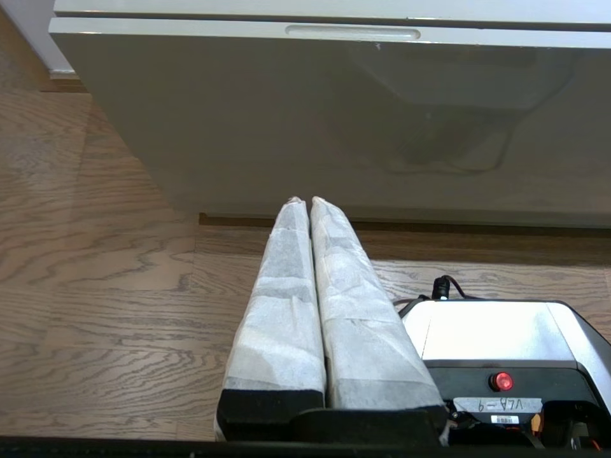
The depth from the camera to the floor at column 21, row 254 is 35 in.
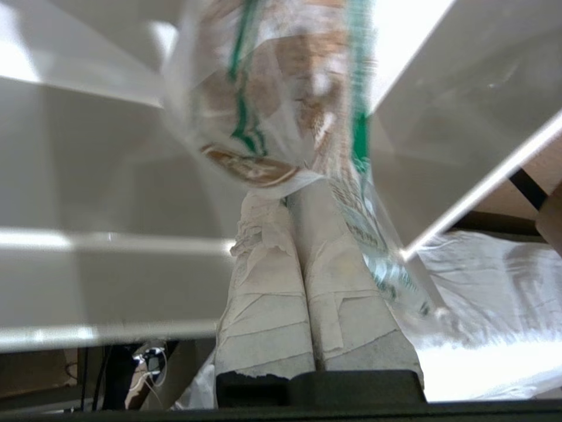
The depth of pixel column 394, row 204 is 15 in.
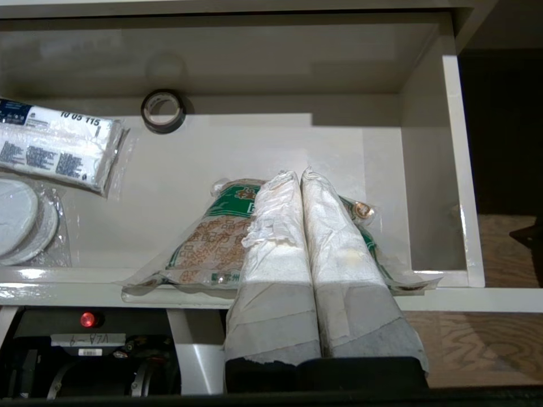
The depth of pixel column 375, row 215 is 20 in.
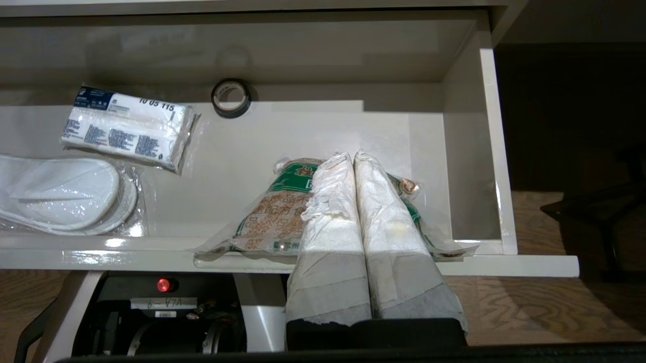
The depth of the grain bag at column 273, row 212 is 13 in.
